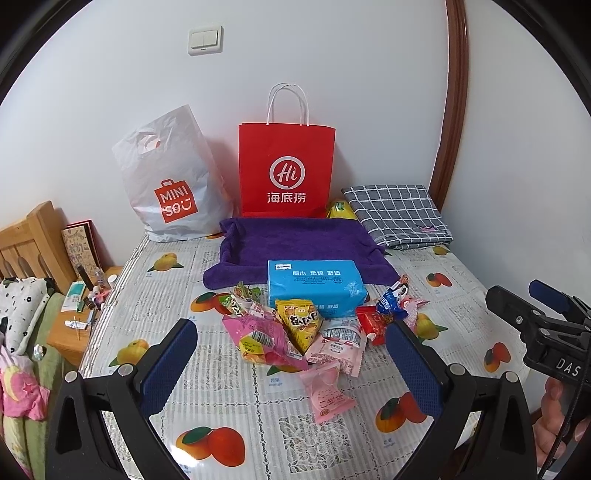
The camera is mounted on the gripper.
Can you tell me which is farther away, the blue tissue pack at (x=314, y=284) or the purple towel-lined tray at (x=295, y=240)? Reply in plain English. Comparing the purple towel-lined tray at (x=295, y=240) and the blue tissue pack at (x=314, y=284), the more distant object is the purple towel-lined tray.
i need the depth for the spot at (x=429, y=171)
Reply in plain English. The camera's distance to the spot at (x=429, y=171) comes out to 687 millimeters.
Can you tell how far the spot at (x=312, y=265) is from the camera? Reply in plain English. From the look of it, the spot at (x=312, y=265) is 383 millimeters from the camera.
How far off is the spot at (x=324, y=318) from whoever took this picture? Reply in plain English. Along the camera's viewing axis, the spot at (x=324, y=318) is 362 millimeters out.
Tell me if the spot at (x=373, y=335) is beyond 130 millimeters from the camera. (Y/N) Y
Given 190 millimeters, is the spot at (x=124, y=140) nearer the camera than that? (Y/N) N
